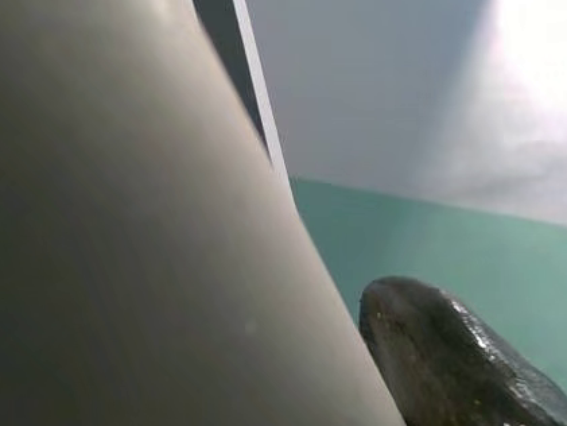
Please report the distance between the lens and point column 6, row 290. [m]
0.059 m

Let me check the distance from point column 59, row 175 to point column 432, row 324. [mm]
50 mm

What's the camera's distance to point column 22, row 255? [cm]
6.0 cm

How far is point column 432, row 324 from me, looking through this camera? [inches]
2.8 in

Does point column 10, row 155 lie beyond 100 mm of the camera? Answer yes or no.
no

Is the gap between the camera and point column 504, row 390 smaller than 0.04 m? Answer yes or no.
no

